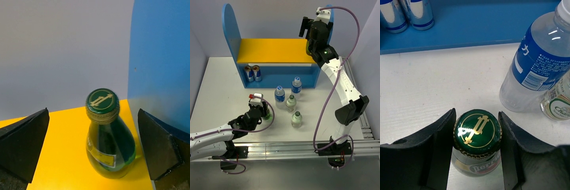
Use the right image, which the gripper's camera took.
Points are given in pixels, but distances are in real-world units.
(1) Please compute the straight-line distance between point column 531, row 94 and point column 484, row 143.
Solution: 12.9 centimetres
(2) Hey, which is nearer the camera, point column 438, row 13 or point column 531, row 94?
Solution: point column 531, row 94
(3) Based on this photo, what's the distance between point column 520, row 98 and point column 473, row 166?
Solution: 13.4 centimetres
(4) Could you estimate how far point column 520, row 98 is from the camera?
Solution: 23.2 centimetres
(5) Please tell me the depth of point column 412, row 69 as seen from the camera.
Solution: 31.2 centimetres
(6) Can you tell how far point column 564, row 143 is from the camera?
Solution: 26.7 centimetres
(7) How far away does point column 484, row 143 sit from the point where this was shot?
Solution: 10.8 centimetres
